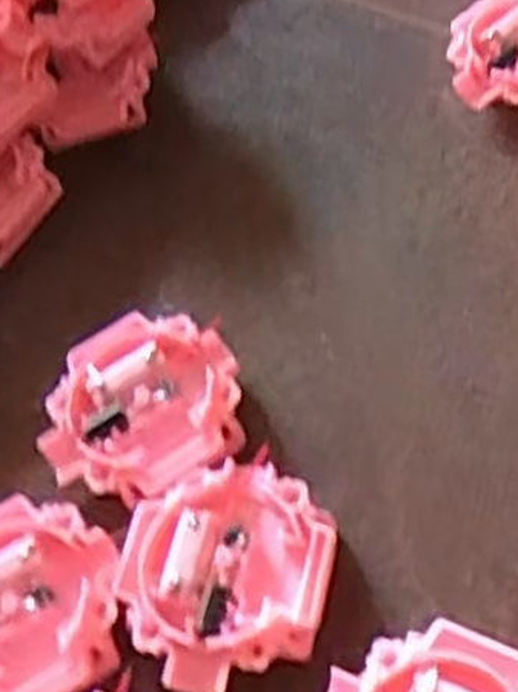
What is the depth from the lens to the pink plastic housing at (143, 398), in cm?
29.0
